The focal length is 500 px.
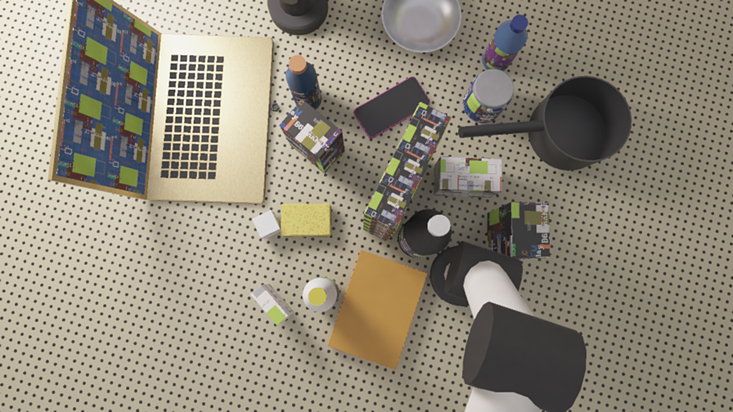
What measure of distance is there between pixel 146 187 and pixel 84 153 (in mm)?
160

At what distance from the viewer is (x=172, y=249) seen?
3.292 feet

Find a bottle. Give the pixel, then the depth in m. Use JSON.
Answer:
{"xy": [424, 234], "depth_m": 0.773}

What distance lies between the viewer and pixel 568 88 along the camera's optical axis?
101.7 cm

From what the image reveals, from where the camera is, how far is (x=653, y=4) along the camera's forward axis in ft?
3.56

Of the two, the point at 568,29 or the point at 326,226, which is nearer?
the point at 326,226

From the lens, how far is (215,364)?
97.5 centimetres

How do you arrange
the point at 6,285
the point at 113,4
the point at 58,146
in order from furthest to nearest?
the point at 6,285 → the point at 113,4 → the point at 58,146

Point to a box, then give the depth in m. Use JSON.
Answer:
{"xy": [313, 136], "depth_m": 0.886}

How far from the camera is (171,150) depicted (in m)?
1.02

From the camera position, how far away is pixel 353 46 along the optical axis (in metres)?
1.06

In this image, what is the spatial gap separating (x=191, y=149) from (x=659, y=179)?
3.177 feet

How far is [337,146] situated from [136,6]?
0.56 meters

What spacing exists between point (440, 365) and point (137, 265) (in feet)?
2.09

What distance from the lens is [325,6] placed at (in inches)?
40.93

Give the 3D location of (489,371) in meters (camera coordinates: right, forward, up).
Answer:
(0.121, 0.490, -0.163)

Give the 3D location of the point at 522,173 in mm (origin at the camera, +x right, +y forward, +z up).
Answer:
(323, 1033, 67)

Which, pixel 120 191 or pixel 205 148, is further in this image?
pixel 205 148

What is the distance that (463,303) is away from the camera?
3.156ft
